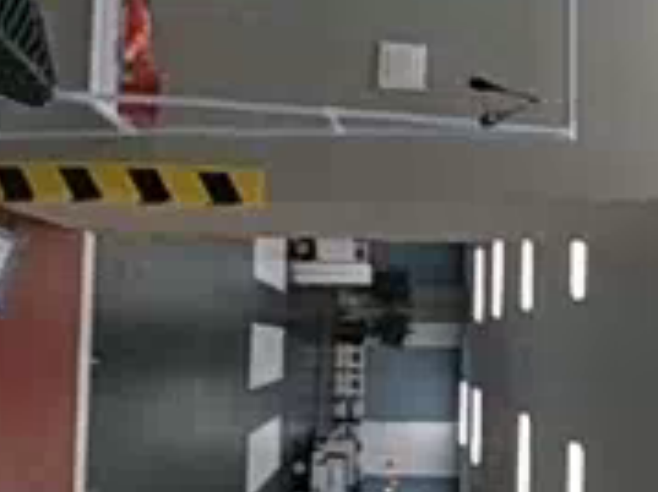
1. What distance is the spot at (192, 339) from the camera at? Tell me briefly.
Maybe 4.76 m.
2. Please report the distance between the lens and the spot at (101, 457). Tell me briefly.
Estimated at 3.21 m.
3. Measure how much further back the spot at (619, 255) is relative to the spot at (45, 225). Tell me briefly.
The spot at (619, 255) is farther by 2.58 m.
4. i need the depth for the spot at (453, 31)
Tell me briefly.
Its depth is about 2.14 m.
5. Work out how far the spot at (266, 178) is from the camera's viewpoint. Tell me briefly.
Roughly 2.14 m from the viewpoint.
